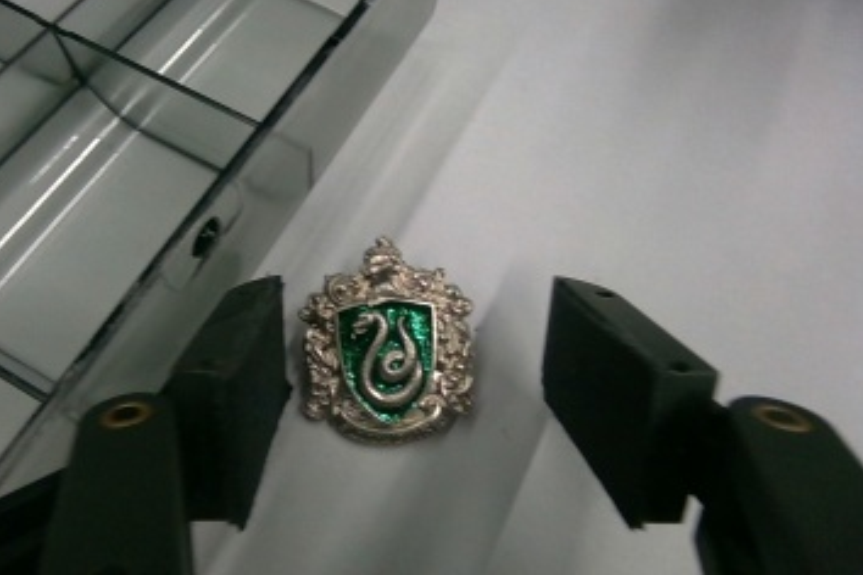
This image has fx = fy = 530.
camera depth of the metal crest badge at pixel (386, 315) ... 10 cm
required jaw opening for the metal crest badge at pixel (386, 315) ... 3 cm
